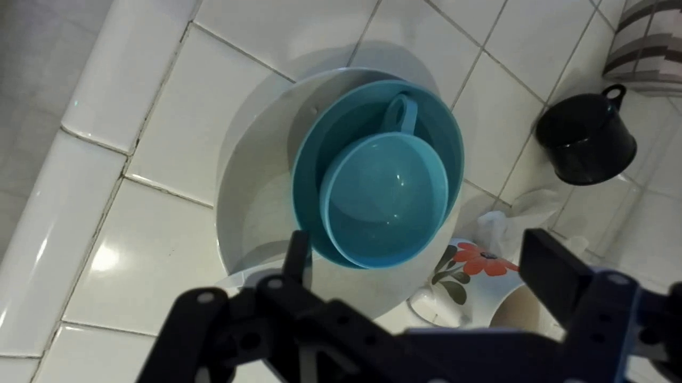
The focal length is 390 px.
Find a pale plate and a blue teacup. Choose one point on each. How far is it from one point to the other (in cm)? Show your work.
Pale plate: pixel (258, 201), depth ≈ 29.4 cm
Blue teacup: pixel (383, 204), depth ≈ 32.1 cm
Offset in the image plane ≈ 9.7 cm
Depth offset = 32.1 − 29.4 = 2.7 cm
Straight-line distance = √(offset in the image plane² + depth offset²) = √(9.7² + 2.7²) = 10.1 cm
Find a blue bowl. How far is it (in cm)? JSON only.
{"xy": [346, 127], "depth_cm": 28.5}
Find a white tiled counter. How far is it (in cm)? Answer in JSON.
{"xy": [151, 255], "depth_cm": 28.6}
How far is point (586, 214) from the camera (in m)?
0.51
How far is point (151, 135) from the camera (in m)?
0.26
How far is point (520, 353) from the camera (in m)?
0.09
